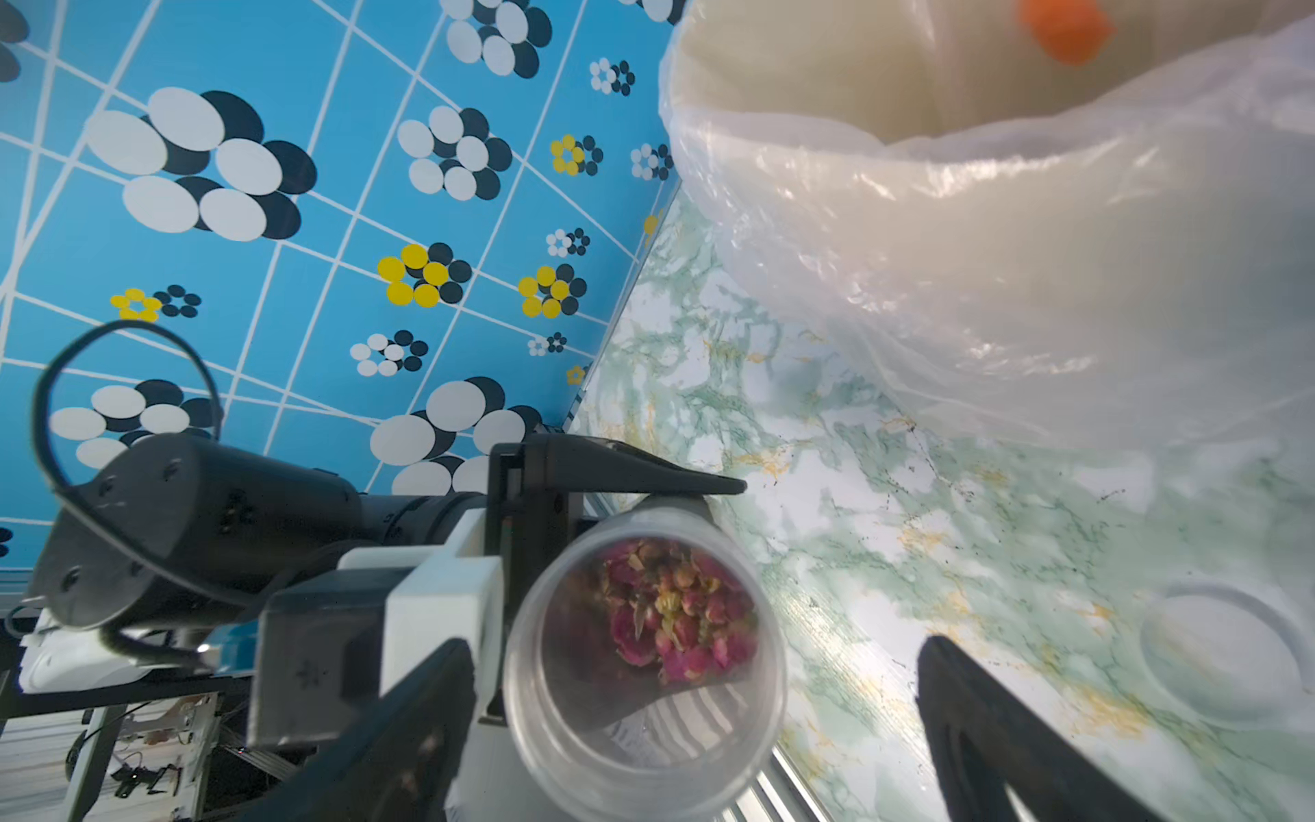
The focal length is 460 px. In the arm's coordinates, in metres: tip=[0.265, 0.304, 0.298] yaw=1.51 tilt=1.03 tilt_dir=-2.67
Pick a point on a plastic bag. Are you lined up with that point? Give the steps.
Plastic bag: at (1034, 229)
Spot straight below the gripper: (765, 651)
Error right in the picture: about 0.075 m
Error up in the picture: about 0.084 m
Picture right, in the arm's axes = (cos(yaw), sin(yaw)) = (cos(1.51), sin(1.51)) = (0.061, 0.998)
Picture up, in the arm's axes = (-sin(yaw), cos(yaw)) = (-0.998, 0.061)
Move = error right * picture right + error up * picture up = 0.075 * (0.061, 0.998) + 0.084 * (-0.998, 0.061) = (-0.079, 0.080) m
Target = tip + move = (0.265, 0.304) + (-0.079, 0.080) = (0.186, 0.384) m
Distance to move = sqrt((-0.079)^2 + 0.080^2) = 0.112 m
Lined up (within 0.02 m)? 0.112 >= 0.02, so no
